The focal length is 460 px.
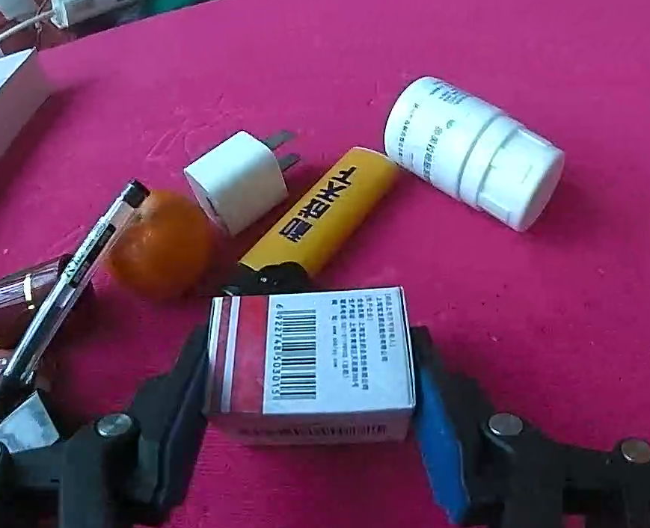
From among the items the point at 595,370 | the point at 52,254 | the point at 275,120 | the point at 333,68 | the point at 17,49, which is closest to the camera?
the point at 595,370

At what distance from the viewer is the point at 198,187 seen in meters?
0.159

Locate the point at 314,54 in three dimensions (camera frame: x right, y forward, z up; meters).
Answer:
(-0.006, 0.247, 0.121)

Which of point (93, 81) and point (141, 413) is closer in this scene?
point (141, 413)

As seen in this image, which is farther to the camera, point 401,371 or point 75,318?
point 75,318

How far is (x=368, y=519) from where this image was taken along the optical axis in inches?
4.24

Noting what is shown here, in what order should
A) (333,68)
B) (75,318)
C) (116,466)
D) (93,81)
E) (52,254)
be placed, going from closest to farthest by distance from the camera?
(116,466) < (75,318) < (52,254) < (333,68) < (93,81)

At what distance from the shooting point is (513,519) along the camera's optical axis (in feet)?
0.191

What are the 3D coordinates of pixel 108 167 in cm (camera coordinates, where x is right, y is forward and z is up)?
(-11.3, 21.6, 4.8)

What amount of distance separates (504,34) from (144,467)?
26.8 cm

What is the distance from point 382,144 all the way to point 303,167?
0.035 metres

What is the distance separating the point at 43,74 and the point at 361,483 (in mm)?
338

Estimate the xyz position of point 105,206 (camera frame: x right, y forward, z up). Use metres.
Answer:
(-0.104, 0.199, 0.026)

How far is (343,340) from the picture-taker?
0.340 feet

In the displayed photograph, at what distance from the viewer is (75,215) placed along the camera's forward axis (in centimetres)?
19.9

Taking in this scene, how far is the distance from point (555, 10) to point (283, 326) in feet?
0.896

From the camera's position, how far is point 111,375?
0.476 ft

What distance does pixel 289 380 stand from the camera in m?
0.099

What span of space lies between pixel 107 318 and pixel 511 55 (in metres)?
0.234

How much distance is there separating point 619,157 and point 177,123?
0.217 meters

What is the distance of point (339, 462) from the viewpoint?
11.9 cm

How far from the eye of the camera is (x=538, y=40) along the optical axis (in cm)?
22.1

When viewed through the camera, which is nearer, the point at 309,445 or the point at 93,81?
the point at 309,445
